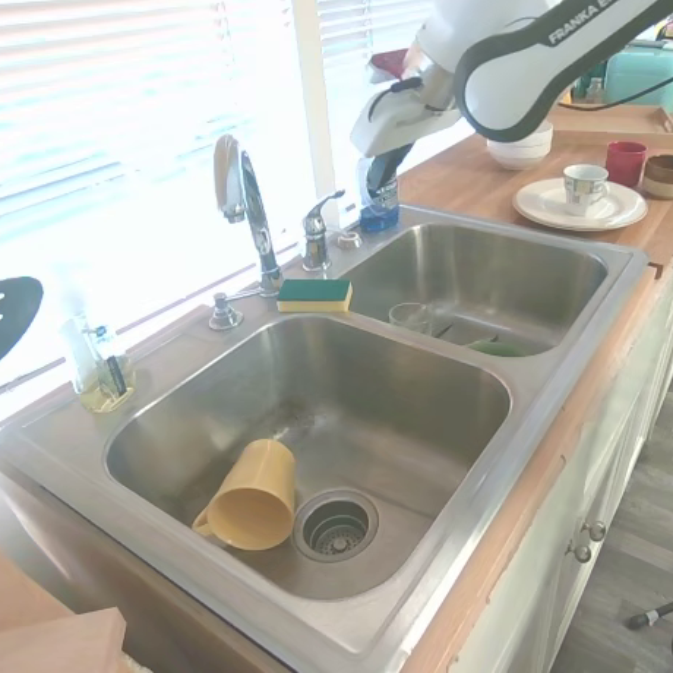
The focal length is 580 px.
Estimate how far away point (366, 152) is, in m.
0.68
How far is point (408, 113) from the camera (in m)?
0.68
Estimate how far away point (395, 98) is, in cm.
65.8
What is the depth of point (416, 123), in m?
0.72
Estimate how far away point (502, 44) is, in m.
0.53
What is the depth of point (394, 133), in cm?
69.4
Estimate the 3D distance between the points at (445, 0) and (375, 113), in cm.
13.5
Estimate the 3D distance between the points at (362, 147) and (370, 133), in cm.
2.1
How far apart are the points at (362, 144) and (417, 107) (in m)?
0.08
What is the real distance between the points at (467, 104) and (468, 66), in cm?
3.4
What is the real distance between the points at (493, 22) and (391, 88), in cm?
12.6
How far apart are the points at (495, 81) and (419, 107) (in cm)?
16.4
